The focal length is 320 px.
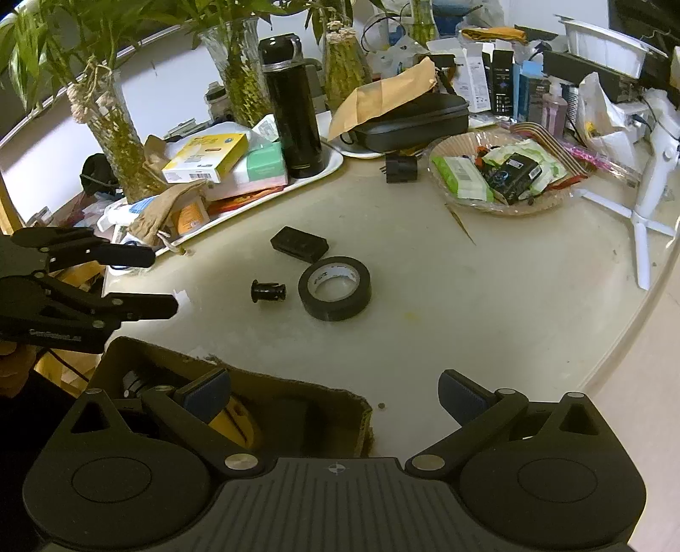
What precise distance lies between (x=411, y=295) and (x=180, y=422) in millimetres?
273

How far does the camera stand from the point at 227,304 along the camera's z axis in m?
0.349

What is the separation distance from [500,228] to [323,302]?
240 mm

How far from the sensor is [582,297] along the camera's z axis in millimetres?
270

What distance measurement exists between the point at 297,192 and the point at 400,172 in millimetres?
162

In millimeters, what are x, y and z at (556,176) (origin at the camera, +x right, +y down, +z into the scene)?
(317, -173, 356)

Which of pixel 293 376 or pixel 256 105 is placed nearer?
pixel 293 376

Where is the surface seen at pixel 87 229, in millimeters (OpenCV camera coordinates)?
(-214, -56, 207)

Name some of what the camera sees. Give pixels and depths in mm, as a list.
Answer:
- brown box (298,395): 198 mm

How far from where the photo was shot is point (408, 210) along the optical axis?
40.3 cm

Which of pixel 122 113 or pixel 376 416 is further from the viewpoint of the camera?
pixel 122 113

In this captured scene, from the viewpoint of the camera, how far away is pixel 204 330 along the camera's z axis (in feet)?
1.080

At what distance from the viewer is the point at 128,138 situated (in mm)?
439

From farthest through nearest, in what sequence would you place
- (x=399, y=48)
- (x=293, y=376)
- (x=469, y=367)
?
(x=399, y=48) > (x=293, y=376) > (x=469, y=367)

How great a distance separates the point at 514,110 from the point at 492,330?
570 mm

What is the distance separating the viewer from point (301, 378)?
0.275 meters

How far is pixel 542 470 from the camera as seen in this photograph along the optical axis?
0.157 ft

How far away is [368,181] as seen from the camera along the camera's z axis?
1.524 ft
